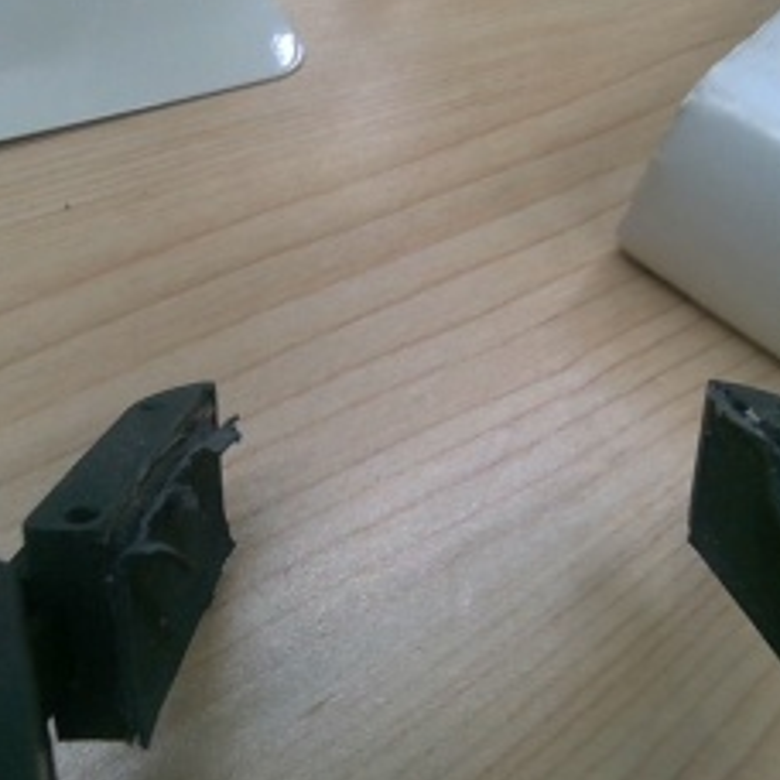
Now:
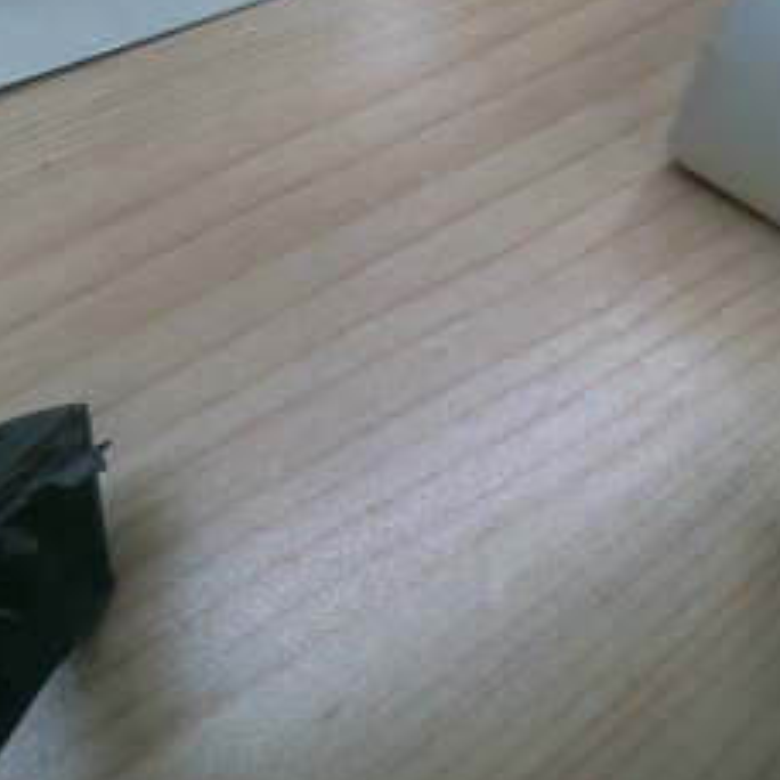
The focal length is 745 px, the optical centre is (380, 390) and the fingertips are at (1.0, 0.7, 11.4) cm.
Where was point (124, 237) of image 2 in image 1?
[139, 278]
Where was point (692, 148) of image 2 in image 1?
[638, 241]
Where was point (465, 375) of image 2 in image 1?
[440, 420]
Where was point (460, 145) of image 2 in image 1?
[440, 221]
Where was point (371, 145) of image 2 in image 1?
[362, 214]
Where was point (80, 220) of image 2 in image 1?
[98, 260]
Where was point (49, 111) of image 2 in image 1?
[72, 159]
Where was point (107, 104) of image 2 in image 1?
[126, 158]
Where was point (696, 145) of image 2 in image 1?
[641, 238]
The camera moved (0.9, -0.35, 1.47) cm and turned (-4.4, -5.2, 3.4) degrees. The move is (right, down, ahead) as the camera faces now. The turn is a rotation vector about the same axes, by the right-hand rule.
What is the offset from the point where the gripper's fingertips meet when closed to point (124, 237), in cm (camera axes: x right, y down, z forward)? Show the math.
In image 1: (139, 278)
Lens distortion: small
Corrected for the turn = (139, 278) rotated by (4.4, 5.2, -3.4) degrees = (201, 235)
Shift in x = 201 - 124 = 77 px
Pixels from centre = 201 - 380 = -179 px
Depth = (focal length * move right - pixels from centre * move ahead) / shift = (745 * 0.9 - (-179) * 1.47) / 77 = (670.5 - (-263.13)) / 77 = 933.63 / 77 = 12.1 cm
Right of the camera = (x - centre x) * depth / focal length = (124 - 380) * 12.1 / 745 = -4.2 cm
Down from the camera = (y - centre y) * depth / focal length = (237 - 390) * 12.1 / 745 = -2.5 cm
From the fingertips = (right, down, depth) - fingertips = (-4.2, -2.5, 12.1) - (1.0, 0.7, 11.4) = (-5.2, -3.2, 0.7) cm
Between the fingers? no
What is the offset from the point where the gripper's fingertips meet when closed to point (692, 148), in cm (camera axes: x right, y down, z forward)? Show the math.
In image 1: (638, 241)
Lens distortion: small, but the point shifts too little to triangulate reliably
Estimated depth ≈ 12.1 cm
Right of the camera = (x - centre x) * depth / focal length = (692 - 380) * 12.1 / 745 = 5.1 cm
Down from the camera = (y - centre y) * depth / focal length = (148 - 390) * 12.1 / 745 = -3.9 cm
From the fingertips = (right, down, depth) - fingertips = (5.1, -3.9, 12.1) - (1.0, 0.7, 11.4) = (4.1, -4.6, 0.7) cm
Between the fingers? no
